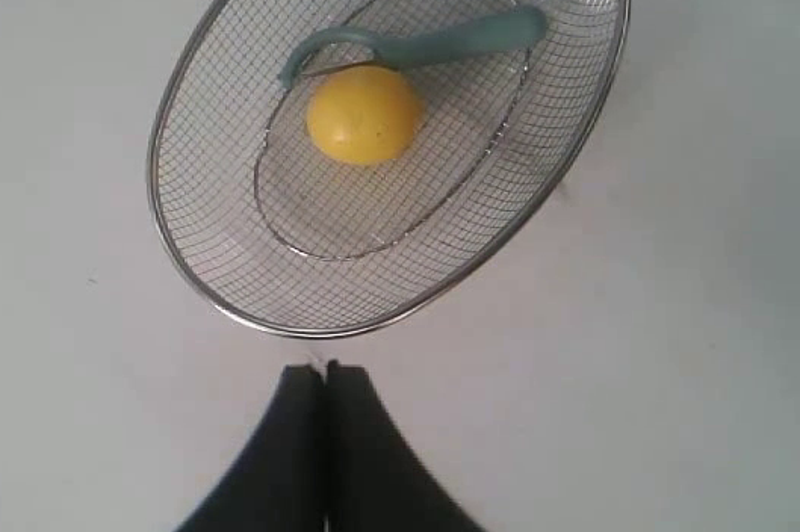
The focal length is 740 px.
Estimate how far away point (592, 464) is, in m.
0.41
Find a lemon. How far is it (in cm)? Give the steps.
Pixel: (363, 114)
Opposite edges: (306, 115), (421, 115)
Size in pixels = 421 − 306 = 115 px
Actual size ≈ 6.5 cm
Distance = focal length × actual size ÷ size in pixels = 740 × 6.5 ÷ 115 = 41.8 cm
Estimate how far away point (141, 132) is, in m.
0.50
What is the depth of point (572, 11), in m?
0.42
